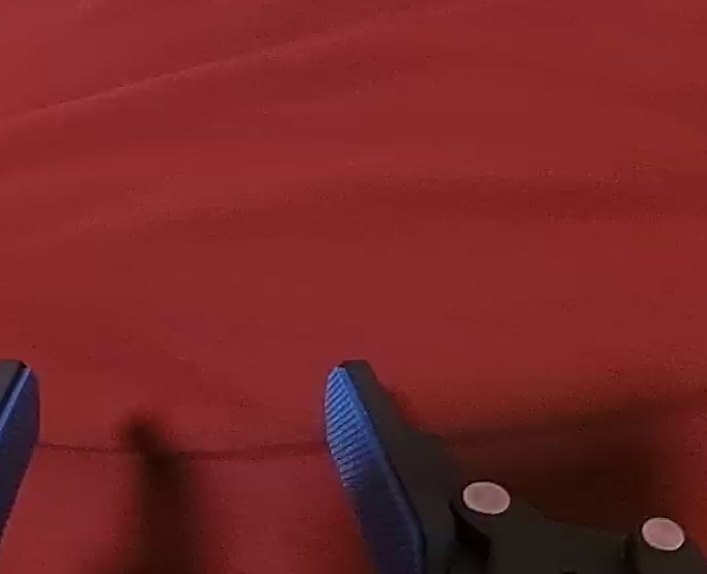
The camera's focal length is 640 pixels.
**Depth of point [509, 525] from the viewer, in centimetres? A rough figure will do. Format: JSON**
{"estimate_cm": 7}

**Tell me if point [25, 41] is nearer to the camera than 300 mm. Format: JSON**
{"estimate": true}

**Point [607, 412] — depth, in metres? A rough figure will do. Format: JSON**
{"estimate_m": 0.12}

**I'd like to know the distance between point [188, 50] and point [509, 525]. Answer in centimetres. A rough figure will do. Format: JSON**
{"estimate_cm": 16}

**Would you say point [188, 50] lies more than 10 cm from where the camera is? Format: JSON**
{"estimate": true}

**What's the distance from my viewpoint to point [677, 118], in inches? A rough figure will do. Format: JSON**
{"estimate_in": 6}

